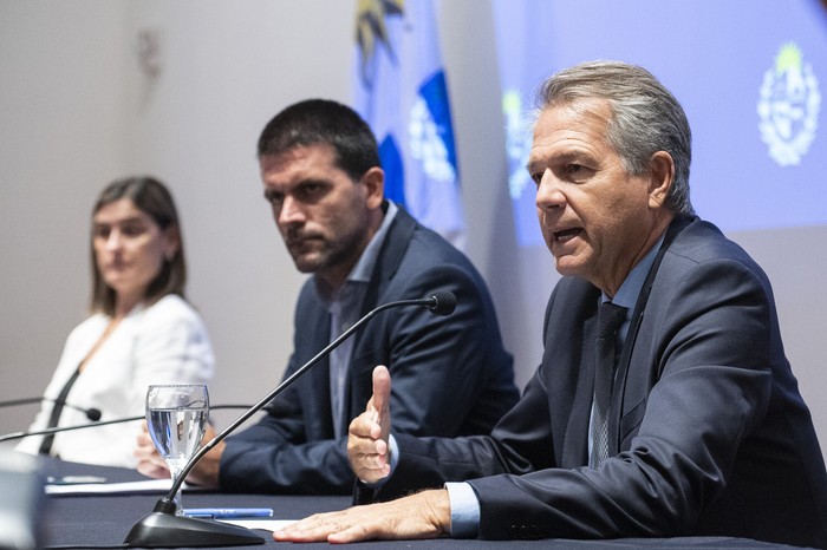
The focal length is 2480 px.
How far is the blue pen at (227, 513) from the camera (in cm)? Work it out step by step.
Edge pixels: (181, 513), (273, 513)
True size parallel to the image plane ≈ 15.3 cm
Apparent size = 273 − 181 = 92 px
Depth = focal length × true size ÷ apparent size = 2480 × 15.3 ÷ 92 = 412.4 cm
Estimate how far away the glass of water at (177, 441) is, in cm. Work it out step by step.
Edge pixels: (172, 384), (172, 484)
True size parallel to the image plane ≈ 15.7 cm
Apparent size = 484 − 384 = 100 px
Depth = focal length × true size ÷ apparent size = 2480 × 15.7 ÷ 100 = 389.4 cm
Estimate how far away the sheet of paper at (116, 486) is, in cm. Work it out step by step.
Edge pixels: (45, 492), (171, 485)
True size parallel to the image plane ≈ 25.7 cm
Apparent size = √((171 − 45)² + (492 − 485)²) = 126 px
Depth = focal length × true size ÷ apparent size = 2480 × 25.7 ÷ 126 = 505.8 cm
